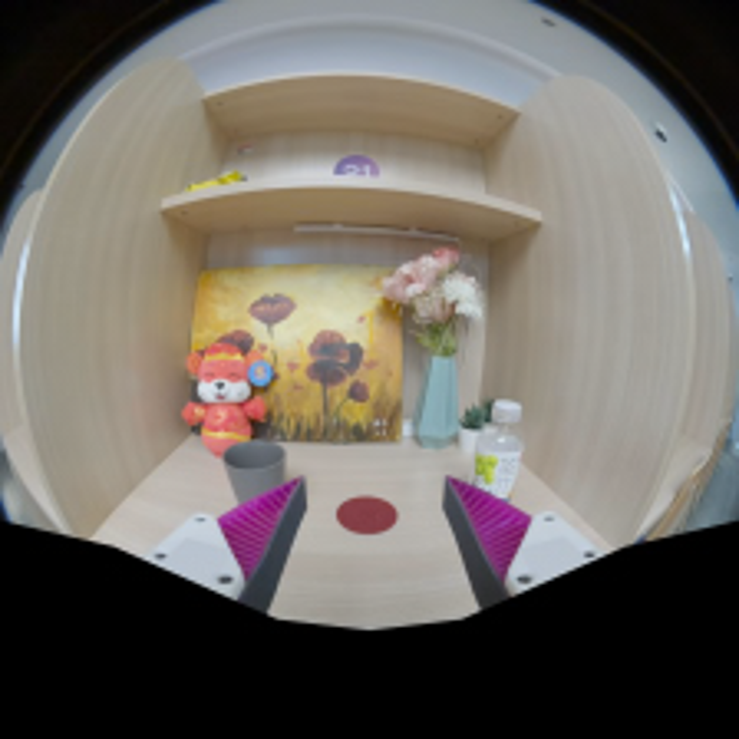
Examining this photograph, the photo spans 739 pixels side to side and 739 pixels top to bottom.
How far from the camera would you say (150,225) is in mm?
356

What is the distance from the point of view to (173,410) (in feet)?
1.696

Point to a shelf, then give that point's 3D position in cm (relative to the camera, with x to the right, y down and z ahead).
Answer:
(348, 199), at (-4.1, -31.1, 46.6)

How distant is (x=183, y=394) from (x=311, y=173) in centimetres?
63.2

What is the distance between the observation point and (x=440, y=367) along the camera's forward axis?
57.2 cm

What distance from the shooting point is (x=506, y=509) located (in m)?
0.108

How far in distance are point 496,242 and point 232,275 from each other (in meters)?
0.656

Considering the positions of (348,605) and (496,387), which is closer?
(348,605)

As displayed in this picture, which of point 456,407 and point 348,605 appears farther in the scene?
point 456,407

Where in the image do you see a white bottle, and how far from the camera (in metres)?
[503,443], 0.325 metres

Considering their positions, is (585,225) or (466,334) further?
(466,334)

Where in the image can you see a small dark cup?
(252,466)

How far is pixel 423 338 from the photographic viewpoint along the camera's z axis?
589 millimetres

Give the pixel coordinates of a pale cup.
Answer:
(470, 437)

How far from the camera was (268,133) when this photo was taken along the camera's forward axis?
1.866ft

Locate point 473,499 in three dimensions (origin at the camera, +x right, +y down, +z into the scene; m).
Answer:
(0.050, 0.064, 0.125)

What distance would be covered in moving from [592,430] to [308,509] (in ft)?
1.477

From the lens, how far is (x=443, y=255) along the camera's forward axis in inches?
19.63

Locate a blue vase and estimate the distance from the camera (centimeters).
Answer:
(440,400), 57.6 centimeters

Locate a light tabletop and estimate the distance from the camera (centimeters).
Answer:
[364,569], 27.7 centimeters

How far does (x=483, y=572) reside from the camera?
0.076 meters

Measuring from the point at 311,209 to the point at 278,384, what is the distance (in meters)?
0.379

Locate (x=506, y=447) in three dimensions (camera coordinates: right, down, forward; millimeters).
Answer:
(170, 98, 323)
